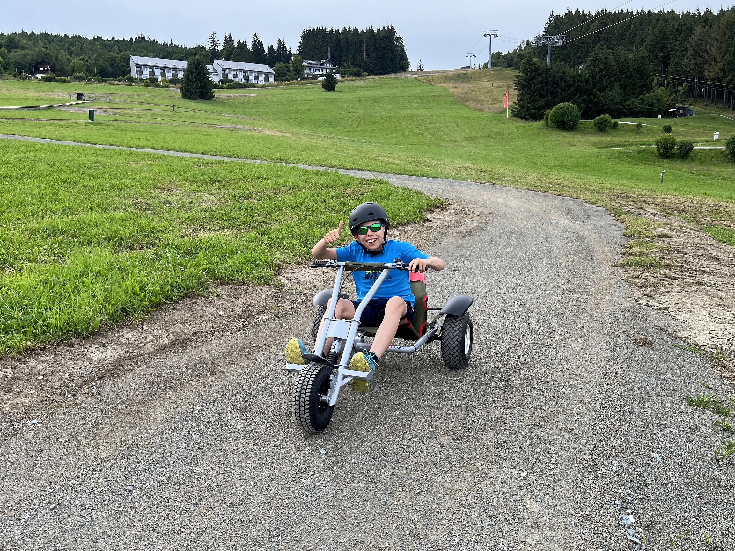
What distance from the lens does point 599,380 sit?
4.85m

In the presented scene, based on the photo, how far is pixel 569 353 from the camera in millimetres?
5474

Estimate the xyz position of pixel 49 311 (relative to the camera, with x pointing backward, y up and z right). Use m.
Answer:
(-5.22, -0.36, -3.12)

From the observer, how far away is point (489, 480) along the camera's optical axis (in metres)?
3.35

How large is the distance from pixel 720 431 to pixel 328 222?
7932 millimetres

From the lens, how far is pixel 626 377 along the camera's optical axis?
494 centimetres

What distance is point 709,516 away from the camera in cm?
306

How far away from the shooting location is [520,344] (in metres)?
5.72

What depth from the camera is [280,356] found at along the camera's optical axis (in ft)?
17.1

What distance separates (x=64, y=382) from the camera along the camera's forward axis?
446 centimetres

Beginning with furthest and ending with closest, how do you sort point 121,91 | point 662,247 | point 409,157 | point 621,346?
point 121,91 → point 409,157 → point 662,247 → point 621,346

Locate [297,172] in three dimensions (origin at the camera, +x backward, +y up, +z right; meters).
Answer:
(-16.58, 3.15, -2.15)

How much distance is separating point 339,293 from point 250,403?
1.19m

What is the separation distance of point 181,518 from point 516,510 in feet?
6.16

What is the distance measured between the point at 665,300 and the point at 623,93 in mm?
65871

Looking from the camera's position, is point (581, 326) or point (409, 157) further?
point (409, 157)

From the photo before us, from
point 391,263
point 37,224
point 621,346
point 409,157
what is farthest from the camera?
point 409,157

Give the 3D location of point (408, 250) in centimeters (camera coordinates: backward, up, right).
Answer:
(-494, 23, 37)

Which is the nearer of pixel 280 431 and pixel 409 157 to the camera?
pixel 280 431

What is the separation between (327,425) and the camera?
12.9 ft

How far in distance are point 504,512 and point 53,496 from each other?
2611mm

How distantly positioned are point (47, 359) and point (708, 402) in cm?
566
